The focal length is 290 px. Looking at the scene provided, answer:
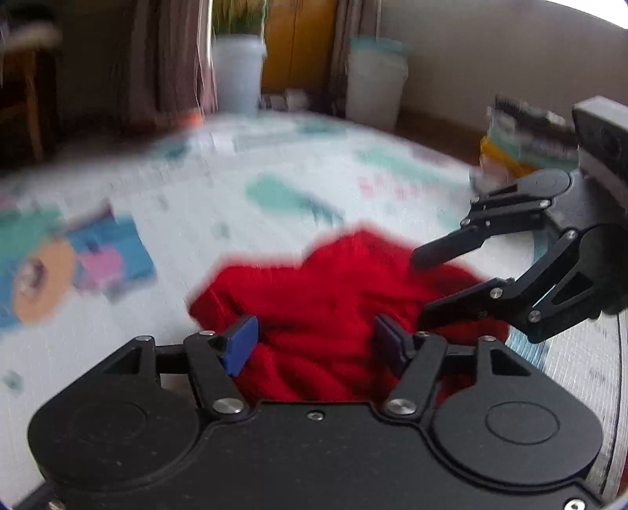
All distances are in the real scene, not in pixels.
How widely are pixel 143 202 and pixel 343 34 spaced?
5.918 feet

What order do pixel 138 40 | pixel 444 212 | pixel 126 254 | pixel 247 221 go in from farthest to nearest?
pixel 138 40 → pixel 444 212 → pixel 247 221 → pixel 126 254

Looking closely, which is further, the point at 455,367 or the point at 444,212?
the point at 444,212

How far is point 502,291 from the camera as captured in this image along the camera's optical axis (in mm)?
141

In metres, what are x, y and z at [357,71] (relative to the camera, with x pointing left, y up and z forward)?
(-0.208, 0.922, 1.258)

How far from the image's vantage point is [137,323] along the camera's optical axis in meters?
0.217

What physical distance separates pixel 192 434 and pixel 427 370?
64 millimetres

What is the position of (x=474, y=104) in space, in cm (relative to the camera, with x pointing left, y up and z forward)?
(-85.5, 81.1, 126.2)

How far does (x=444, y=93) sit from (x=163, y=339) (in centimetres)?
173.6

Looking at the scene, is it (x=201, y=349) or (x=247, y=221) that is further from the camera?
(x=247, y=221)

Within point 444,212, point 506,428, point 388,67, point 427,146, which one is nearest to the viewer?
point 506,428

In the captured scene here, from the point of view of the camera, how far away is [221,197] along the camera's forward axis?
1.437 feet

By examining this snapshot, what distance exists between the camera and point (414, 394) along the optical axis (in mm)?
64

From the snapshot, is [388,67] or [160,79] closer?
[160,79]

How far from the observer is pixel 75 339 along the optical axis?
18.5 cm

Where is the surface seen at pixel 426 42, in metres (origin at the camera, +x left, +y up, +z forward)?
(-0.641, 1.239, 1.292)

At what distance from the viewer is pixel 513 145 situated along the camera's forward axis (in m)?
0.467

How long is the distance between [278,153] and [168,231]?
0.401m

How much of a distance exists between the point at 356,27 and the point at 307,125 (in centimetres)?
110.5

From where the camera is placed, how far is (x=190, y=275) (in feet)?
0.919

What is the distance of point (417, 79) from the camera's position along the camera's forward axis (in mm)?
1441

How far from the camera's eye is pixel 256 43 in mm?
1023

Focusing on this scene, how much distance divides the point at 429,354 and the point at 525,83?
1632mm
